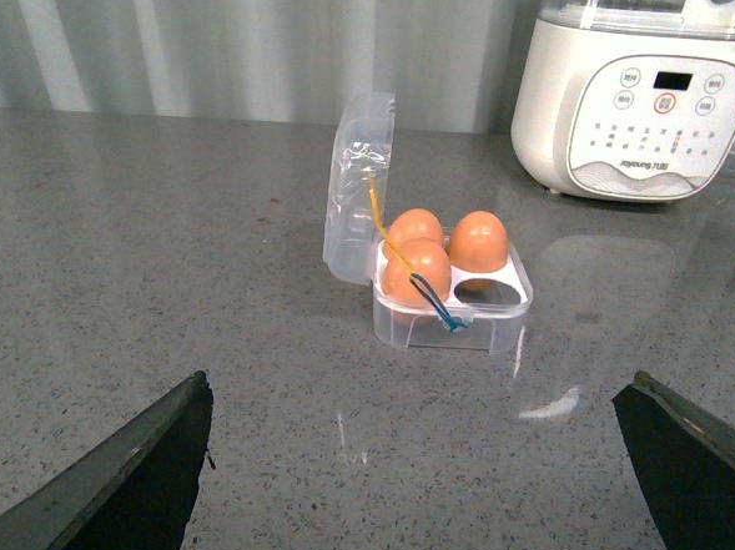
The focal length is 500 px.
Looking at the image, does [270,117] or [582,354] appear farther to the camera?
[270,117]

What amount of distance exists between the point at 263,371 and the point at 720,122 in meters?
0.461

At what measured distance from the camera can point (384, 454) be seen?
24.1cm

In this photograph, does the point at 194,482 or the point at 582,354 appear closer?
the point at 194,482

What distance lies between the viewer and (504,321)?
0.976ft

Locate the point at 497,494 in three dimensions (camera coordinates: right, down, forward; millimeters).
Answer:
(60, 101, 225)

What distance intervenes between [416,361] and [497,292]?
6.9 centimetres

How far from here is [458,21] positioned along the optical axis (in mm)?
677

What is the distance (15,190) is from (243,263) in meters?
0.285

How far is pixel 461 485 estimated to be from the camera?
0.228 metres

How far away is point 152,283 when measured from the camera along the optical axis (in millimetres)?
361

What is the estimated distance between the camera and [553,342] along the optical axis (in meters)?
0.324

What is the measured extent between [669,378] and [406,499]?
0.188 metres

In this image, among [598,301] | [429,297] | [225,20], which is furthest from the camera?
[225,20]

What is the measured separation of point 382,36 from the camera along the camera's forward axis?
69.0 cm

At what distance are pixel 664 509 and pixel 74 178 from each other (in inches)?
23.18

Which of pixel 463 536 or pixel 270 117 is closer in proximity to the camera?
pixel 463 536

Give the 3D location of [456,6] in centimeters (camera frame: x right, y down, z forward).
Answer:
(11.8, -35.8, 66.8)

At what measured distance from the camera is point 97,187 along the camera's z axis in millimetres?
507

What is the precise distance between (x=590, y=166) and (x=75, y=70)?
709 millimetres

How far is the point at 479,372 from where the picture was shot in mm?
296

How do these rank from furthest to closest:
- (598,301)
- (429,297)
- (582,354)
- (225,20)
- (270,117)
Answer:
(270,117)
(225,20)
(598,301)
(582,354)
(429,297)

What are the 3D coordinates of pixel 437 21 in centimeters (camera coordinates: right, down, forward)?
(9.5, -34.3, 67.9)
